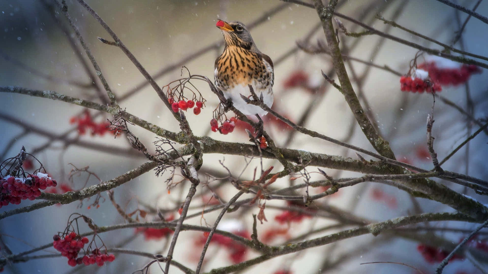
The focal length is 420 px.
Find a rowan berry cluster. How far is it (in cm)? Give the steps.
Position in the image: (449, 73)
Endpoints: (417, 67), (480, 72)
Apparent span = √((480 - 417)² + (72 - 67)²) = 63 px
Actual span ≈ 10.3 cm
Distance = focal length · actual span / apparent span = 420 · 10.3 / 63 = 68.7 cm
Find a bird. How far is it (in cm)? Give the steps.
Position in the image: (243, 69)
Endpoints: (229, 21), (261, 125)
Apparent span = √((261 - 229)² + (125 - 21)²) = 109 px
Actual span ≈ 14.9 cm
Distance = focal length · actual span / apparent span = 420 · 14.9 / 109 = 57.4 cm
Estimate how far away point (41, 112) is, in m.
0.955
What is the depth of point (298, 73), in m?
0.852
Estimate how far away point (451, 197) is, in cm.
52.0
